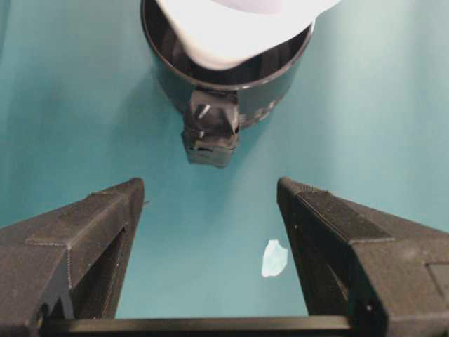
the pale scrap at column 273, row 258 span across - 0.013 metres
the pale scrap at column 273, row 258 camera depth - 0.215 metres
